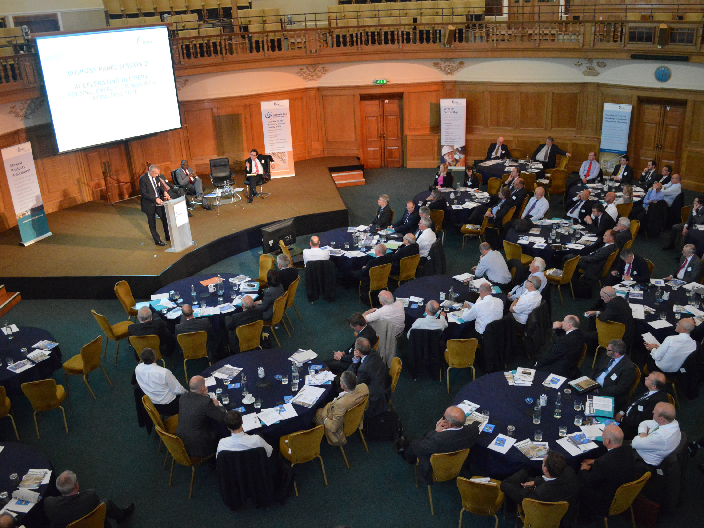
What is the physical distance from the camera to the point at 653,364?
298 inches

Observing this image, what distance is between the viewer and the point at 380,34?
17.2 metres

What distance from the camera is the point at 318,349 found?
9.25 m

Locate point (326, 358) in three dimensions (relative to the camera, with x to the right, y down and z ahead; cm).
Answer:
(-37, 135, 897)

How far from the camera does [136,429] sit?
25.6 feet

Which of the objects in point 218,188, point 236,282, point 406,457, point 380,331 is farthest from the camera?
point 218,188

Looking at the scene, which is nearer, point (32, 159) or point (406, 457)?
point (406, 457)

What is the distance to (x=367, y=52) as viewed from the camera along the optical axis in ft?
56.3

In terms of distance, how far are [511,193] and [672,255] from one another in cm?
326

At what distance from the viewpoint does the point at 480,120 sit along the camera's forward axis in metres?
18.0

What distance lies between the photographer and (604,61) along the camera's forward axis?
15.9 meters

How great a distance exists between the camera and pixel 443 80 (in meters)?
17.8

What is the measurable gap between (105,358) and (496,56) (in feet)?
42.3

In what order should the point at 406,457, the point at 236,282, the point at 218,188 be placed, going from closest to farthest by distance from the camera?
the point at 406,457, the point at 236,282, the point at 218,188

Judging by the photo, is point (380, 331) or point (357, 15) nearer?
point (380, 331)

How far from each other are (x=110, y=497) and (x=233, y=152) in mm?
12101

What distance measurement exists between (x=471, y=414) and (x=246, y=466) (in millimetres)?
2282

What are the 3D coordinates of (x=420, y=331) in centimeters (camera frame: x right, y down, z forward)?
(88, 86, 791)

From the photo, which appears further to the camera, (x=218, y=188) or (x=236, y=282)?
(x=218, y=188)

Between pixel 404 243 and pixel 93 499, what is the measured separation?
21.1ft

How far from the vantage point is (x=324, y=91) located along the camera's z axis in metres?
17.9

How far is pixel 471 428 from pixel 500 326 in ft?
7.48

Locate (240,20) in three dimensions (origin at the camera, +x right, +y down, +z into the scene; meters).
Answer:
(-3.13, -6.83, 17.64)
